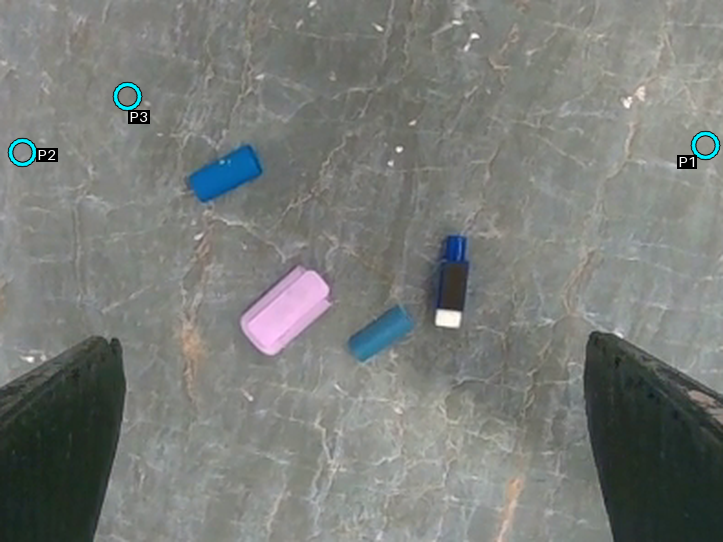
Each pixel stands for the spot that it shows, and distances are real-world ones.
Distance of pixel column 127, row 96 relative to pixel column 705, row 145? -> 26.6 centimeters.
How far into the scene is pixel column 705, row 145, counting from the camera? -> 35.1 centimeters.
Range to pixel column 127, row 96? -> 36.9 centimeters.
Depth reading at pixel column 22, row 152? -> 37.5 centimeters.
